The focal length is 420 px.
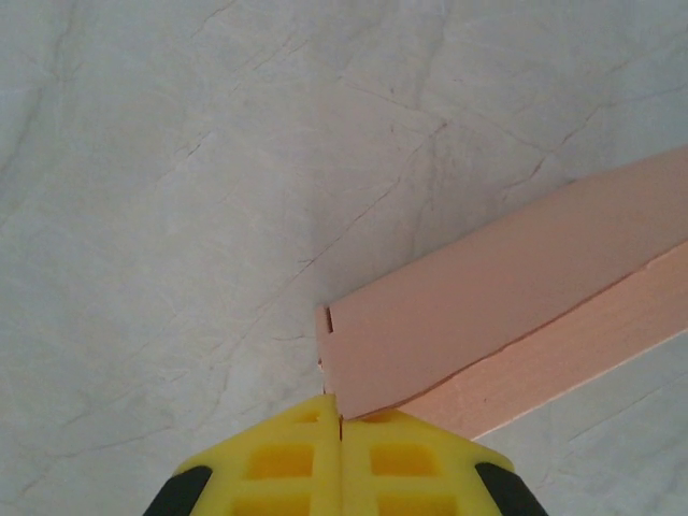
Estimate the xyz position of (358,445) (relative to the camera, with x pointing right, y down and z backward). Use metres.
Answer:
(0.003, 0.030, -0.068)

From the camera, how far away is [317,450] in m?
0.068

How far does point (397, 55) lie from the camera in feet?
0.687

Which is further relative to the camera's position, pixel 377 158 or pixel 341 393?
pixel 377 158

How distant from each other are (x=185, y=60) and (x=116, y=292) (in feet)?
0.393

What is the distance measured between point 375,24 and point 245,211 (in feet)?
0.370

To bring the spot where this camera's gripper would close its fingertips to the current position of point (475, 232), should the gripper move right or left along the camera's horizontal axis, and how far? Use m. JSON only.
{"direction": "right", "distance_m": 0.069}

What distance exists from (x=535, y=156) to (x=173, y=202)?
0.612 feet

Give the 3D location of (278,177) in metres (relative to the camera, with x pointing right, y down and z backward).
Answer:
(-0.029, -0.041, -0.211)

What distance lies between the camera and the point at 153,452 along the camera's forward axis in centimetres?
22.0

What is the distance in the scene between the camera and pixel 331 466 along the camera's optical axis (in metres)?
0.062

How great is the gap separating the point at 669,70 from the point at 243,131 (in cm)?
22.3

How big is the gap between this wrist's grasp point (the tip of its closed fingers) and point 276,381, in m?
0.135

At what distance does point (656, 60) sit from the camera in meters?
0.218

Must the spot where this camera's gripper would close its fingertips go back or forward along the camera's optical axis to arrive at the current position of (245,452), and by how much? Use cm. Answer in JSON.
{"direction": "back", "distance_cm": 2.6}

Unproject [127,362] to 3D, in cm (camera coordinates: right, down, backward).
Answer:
(-10.8, 5.3, -21.5)

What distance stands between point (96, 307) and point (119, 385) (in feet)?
0.137

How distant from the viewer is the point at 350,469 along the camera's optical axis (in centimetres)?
6.2

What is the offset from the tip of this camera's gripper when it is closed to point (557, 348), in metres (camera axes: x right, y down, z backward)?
(0.048, -0.015, 0.000)

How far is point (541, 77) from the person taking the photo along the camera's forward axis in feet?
0.705

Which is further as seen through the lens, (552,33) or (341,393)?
(552,33)

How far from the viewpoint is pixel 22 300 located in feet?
0.685

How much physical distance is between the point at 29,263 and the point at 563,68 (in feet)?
0.944

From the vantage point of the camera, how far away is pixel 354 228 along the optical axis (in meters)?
0.216

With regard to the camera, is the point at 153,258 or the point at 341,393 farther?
the point at 153,258
